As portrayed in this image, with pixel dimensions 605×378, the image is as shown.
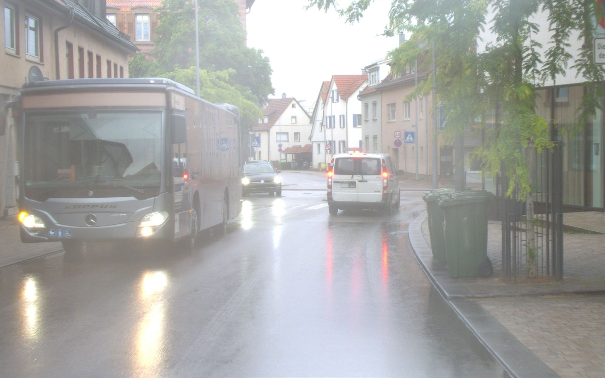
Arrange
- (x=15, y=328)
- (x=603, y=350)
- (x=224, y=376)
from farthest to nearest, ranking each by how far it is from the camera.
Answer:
(x=15, y=328)
(x=603, y=350)
(x=224, y=376)

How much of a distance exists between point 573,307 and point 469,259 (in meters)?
1.82

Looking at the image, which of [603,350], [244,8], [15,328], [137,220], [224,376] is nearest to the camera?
[224,376]

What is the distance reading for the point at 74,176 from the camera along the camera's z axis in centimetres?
1734

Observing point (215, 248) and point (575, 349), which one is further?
point (215, 248)

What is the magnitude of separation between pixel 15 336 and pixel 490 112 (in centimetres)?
616

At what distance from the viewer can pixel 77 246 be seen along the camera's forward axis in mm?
17179

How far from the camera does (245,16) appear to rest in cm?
6424

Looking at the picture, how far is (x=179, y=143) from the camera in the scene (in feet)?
57.0

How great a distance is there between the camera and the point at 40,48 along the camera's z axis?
102 ft

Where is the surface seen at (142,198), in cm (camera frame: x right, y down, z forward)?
(-251, 21, 1719)

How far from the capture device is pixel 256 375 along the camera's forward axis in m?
7.88

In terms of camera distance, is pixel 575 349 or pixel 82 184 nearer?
pixel 575 349

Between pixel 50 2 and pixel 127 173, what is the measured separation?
14.4m

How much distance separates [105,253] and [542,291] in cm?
746

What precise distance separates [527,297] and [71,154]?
818cm

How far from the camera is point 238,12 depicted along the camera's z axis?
63326 millimetres

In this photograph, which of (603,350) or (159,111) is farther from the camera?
(159,111)

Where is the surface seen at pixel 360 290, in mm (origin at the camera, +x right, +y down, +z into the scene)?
(1726, 3054, 31346)

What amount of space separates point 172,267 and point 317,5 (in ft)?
18.5

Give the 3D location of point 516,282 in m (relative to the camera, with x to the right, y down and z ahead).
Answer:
(2.65, 1.18, 13.25)

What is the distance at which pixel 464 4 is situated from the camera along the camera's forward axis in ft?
42.6

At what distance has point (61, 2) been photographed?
102 feet
